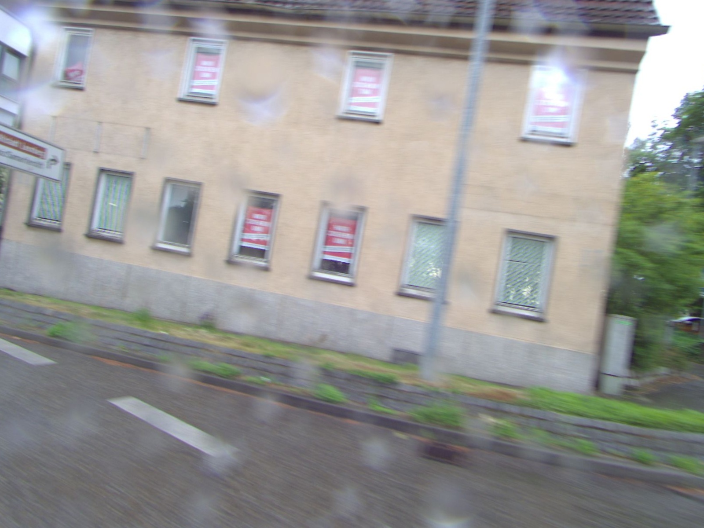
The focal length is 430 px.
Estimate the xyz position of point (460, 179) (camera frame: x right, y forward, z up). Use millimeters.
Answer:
(1388, 5582, 1040)

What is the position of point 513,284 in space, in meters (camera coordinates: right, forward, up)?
(3.02, 8.06, -0.37)

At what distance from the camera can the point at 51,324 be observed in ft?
20.6

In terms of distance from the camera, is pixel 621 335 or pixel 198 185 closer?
pixel 621 335

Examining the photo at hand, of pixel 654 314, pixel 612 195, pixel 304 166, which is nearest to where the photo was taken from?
pixel 612 195

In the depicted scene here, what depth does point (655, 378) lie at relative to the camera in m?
9.76

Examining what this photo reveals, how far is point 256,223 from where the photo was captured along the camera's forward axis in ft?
30.5

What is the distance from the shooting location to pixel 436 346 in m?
5.43

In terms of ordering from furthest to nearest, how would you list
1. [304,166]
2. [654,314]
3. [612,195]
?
1. [654,314]
2. [304,166]
3. [612,195]

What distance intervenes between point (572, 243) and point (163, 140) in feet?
28.4

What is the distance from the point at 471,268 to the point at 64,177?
9.08m

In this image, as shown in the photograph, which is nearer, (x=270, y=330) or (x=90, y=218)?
(x=270, y=330)

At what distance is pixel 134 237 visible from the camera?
9676 millimetres

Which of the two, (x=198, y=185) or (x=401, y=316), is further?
(x=198, y=185)

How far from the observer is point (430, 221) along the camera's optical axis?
331 inches

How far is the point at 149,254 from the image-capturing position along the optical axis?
9566mm

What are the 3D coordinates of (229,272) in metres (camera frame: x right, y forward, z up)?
(-2.56, 9.16, -0.18)

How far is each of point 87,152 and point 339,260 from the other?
20.6ft

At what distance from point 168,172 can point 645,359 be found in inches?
446

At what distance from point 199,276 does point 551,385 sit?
23.8 ft

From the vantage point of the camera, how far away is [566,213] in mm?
7875

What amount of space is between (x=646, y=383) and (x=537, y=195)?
506cm

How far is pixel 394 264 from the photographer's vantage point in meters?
8.44
